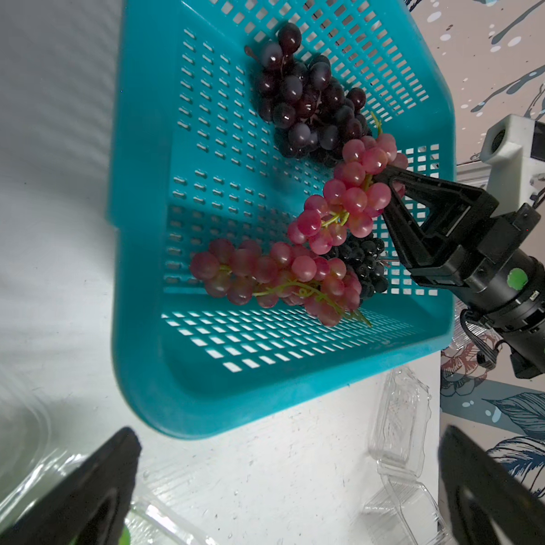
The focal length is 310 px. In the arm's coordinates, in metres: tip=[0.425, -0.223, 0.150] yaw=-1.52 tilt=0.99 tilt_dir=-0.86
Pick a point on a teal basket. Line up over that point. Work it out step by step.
Teal basket: at (214, 364)
Spot straight below the gripper: (234, 417)
Gap right in the image ≈ 0.007 m, after correcting for the viewing angle (in raw pixels, the point is left of the landing spot)
Gap up in the image ≈ 0.014 m
Image right, in the arm's axes = (cos(yaw), sin(yaw)) = (cos(-1.52), sin(-1.52)) = (0.051, -0.999)
Image up, in the arm's axes = (-sin(yaw), cos(yaw)) = (0.999, 0.051)
Move = gap right × image right + gap up × image up = 0.007 × (0.051, -0.999) + 0.014 × (0.999, 0.051) = (0.014, -0.006) m
New position = tip + move = (0.425, -0.223) + (0.014, -0.006) = (0.439, -0.229) m
Distance to move = √(0.014² + (-0.006)²) = 0.015 m
Lined up before moving (within 0.02 m)? 0.015 < 0.02, so yes
